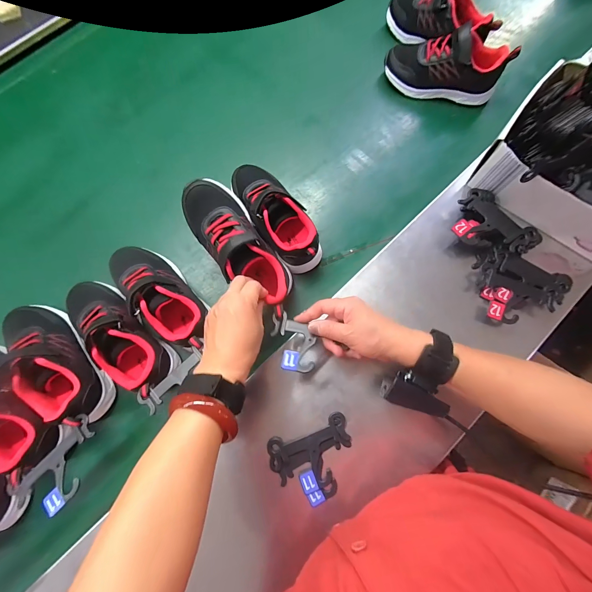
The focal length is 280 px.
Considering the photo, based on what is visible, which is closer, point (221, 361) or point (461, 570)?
point (461, 570)

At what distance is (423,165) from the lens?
494 millimetres

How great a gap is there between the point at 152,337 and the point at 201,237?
0.152 metres

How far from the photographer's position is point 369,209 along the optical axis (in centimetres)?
46.7

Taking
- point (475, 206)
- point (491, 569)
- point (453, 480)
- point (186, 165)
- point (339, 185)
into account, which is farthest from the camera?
point (186, 165)

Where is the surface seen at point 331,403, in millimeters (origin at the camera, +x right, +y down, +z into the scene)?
(46, 143, 374)

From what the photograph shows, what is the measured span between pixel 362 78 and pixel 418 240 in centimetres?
34.9

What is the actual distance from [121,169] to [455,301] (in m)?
0.635

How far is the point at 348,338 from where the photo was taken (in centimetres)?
32.1

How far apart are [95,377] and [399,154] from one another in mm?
600

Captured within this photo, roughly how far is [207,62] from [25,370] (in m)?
0.624

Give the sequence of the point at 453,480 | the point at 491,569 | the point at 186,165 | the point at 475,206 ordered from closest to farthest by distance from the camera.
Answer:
the point at 491,569 < the point at 453,480 < the point at 475,206 < the point at 186,165

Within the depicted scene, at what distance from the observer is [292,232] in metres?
0.434

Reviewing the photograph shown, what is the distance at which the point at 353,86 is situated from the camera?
1.752 ft

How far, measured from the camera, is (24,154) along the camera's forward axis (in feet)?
1.746

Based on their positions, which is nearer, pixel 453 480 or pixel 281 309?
pixel 453 480

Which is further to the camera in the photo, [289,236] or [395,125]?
[395,125]

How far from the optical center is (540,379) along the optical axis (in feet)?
0.859

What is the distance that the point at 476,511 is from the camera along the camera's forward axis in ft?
0.705

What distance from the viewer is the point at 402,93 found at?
0.526 meters

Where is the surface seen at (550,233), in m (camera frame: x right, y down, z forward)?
(0.378, -0.093, 0.420)

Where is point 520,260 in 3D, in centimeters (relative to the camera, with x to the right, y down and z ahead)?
(31.8, -5.0, 39.9)

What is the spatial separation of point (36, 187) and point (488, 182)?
774 mm
